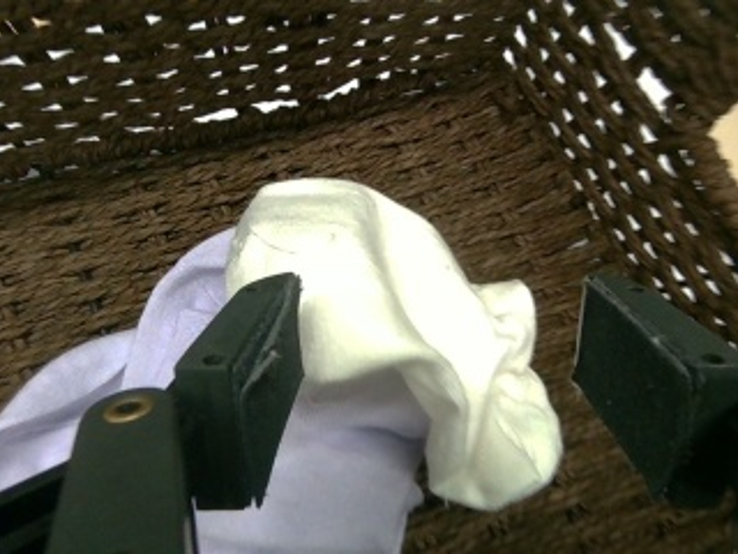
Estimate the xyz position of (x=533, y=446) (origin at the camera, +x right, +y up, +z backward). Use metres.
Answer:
(0.052, -0.053, -0.154)

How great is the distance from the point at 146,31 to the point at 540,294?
16.1 centimetres

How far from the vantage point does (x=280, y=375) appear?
0.275 feet

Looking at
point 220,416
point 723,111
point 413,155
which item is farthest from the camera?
point 413,155

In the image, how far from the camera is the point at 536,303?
0.633 feet

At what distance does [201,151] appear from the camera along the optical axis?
0.195 m

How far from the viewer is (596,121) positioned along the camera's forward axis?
0.177 meters

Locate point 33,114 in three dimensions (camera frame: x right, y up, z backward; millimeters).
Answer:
(-107, 52, -163)

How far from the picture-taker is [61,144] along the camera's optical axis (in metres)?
0.180

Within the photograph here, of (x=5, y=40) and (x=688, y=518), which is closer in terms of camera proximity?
(x=5, y=40)

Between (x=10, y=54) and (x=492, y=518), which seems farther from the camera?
(x=492, y=518)

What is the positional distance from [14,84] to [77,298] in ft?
0.226

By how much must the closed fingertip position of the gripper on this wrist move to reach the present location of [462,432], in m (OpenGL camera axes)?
(0.008, -0.034, -0.016)

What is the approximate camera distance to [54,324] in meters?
0.172

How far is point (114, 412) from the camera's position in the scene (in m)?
0.067

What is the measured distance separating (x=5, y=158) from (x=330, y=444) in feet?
0.486

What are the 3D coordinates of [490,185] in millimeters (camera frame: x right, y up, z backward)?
(51, 38, -206)

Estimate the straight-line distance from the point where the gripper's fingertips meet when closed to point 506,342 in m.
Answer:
0.050

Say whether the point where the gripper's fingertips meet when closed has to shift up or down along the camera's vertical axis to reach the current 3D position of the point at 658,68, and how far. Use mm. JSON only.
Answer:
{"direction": "up", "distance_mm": 69}

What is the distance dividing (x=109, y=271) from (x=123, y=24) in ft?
0.268

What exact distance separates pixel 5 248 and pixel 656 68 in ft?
0.725

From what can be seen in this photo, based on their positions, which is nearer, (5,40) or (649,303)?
(649,303)

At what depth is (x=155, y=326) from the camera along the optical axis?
159mm

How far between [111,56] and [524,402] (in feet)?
0.545

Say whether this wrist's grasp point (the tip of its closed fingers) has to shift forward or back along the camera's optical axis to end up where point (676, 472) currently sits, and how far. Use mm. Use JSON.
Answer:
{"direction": "back", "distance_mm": 41}

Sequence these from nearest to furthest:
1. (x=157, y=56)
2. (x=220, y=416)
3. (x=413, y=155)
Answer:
(x=220, y=416) → (x=157, y=56) → (x=413, y=155)

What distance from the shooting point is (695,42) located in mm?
130
